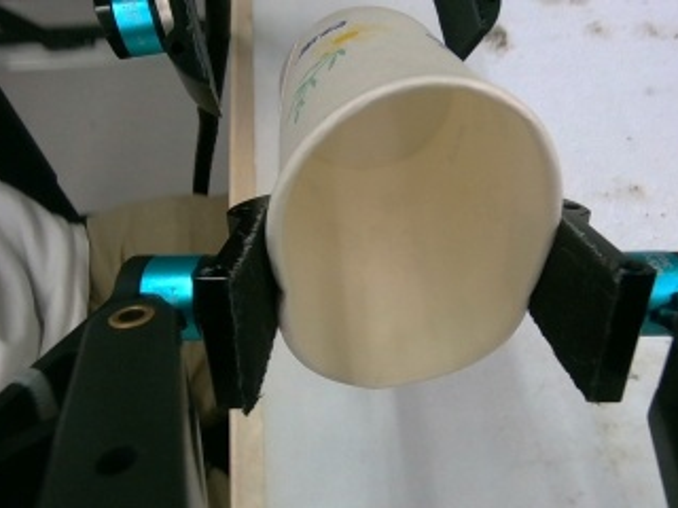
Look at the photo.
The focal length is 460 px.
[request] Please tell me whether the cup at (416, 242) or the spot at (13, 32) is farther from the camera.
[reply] The spot at (13, 32).
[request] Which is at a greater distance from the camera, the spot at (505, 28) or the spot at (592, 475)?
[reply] The spot at (505, 28).
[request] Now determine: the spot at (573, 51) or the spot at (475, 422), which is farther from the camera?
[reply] The spot at (573, 51).
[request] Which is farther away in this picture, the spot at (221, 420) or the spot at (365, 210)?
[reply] The spot at (221, 420).
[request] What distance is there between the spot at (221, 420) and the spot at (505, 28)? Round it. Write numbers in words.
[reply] Thirty-five centimetres.
